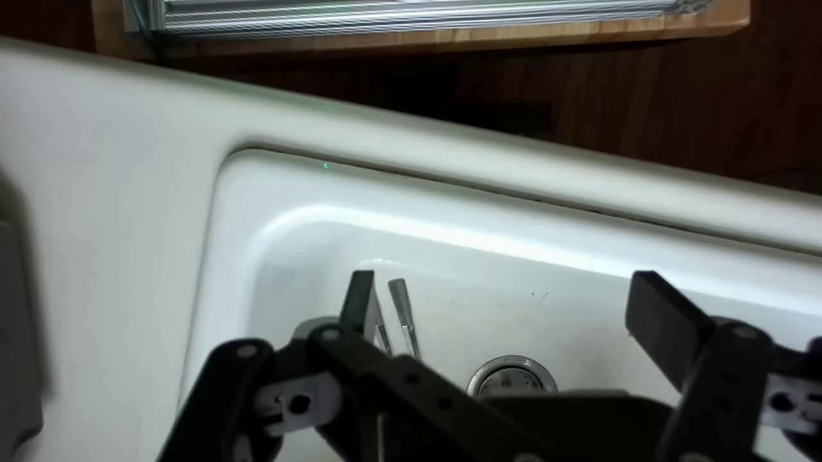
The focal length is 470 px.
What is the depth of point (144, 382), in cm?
39.1
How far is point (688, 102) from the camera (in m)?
1.276
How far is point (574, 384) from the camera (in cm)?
56.8
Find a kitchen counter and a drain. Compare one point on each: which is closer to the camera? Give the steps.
Kitchen counter: pixel (96, 192), depth ≈ 37.9 cm
Drain: pixel (513, 379), depth ≈ 58.1 cm
Depths: 37.9 < 58.1
Closer: kitchen counter
